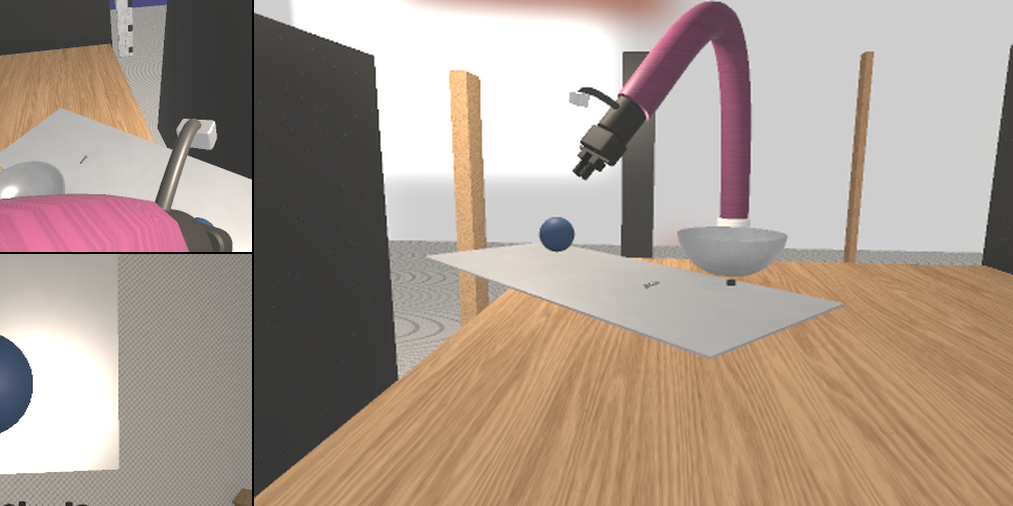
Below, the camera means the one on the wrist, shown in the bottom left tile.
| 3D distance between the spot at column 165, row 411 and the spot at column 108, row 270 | 89 cm |
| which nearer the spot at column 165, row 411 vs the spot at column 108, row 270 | The spot at column 108, row 270 |
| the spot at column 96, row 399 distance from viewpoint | 30 cm |
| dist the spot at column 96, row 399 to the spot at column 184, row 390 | 94 cm |
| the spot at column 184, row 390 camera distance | 121 cm |
